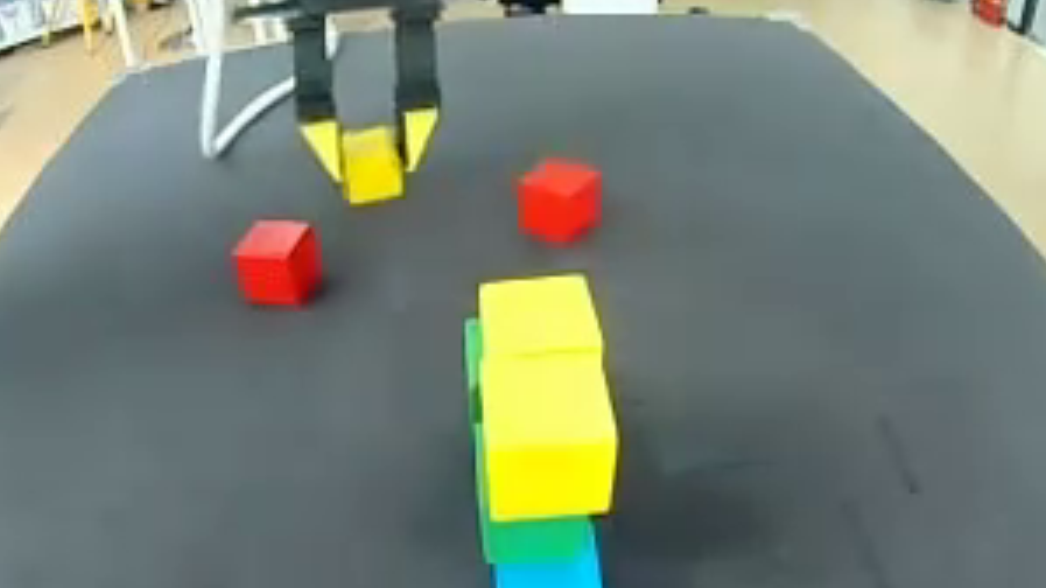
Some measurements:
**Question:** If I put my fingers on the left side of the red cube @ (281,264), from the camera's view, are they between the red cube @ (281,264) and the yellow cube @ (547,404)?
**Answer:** no

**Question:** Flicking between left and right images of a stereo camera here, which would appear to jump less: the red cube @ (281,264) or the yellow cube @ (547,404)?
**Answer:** the red cube

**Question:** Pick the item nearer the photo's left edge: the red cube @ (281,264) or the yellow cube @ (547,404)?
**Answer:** the red cube

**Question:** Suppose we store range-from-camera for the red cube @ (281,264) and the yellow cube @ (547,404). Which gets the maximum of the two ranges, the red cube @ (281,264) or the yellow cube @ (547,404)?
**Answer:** the red cube

